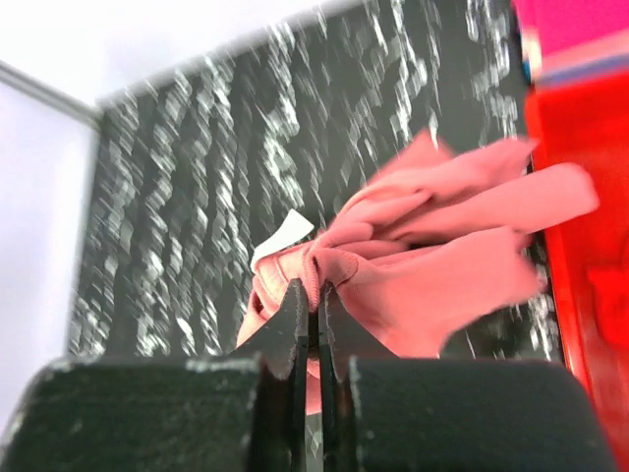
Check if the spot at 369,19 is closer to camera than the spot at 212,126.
Yes.

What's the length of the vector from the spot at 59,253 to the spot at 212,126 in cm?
They're about 45.1cm apart.

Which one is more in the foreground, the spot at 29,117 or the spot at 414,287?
That would be the spot at 414,287.

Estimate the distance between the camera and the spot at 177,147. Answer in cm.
About 75.7cm.

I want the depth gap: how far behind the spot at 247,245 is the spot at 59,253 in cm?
It's 20.4cm deeper.

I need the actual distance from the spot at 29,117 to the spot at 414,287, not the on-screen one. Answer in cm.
About 95.3cm, straight-line.

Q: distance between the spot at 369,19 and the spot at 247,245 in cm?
41.7cm or so.

